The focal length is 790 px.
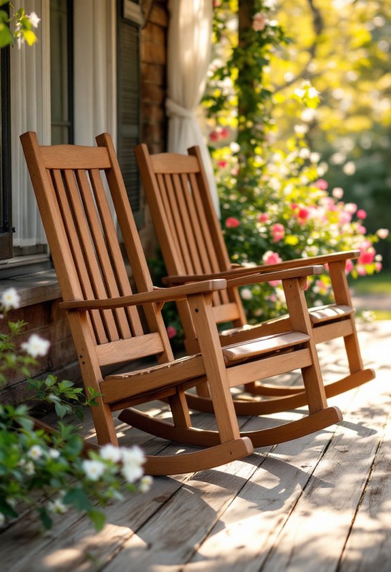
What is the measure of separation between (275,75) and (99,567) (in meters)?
12.5

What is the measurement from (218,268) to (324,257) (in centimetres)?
60

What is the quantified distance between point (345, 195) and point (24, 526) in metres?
11.2

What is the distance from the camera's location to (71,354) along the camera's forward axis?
3598mm

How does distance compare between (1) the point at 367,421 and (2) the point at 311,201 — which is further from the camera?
(2) the point at 311,201

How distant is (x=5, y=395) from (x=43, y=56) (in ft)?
4.62

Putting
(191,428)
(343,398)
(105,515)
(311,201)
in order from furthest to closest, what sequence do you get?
1. (311,201)
2. (343,398)
3. (191,428)
4. (105,515)

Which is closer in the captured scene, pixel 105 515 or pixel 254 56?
pixel 105 515

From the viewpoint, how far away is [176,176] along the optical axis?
12.0ft

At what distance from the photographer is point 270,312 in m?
4.91

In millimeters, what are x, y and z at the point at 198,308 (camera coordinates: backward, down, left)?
(-2377, 69, -10)

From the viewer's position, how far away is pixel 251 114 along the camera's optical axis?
5125 mm

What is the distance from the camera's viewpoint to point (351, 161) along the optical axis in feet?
43.8

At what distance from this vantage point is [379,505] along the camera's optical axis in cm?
222

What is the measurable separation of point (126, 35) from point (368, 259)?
2.25 metres

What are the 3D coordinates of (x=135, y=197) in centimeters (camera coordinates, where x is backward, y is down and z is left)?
(-432, -49, 33)

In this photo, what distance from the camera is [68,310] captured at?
102 inches

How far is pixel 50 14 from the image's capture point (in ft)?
11.3

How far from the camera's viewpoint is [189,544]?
198 cm

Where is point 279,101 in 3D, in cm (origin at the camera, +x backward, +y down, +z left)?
(-517, -121, -55)

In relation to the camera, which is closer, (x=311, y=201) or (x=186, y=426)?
(x=186, y=426)

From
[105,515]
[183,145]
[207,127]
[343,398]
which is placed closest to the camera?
[105,515]

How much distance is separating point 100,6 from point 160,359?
1.78 m
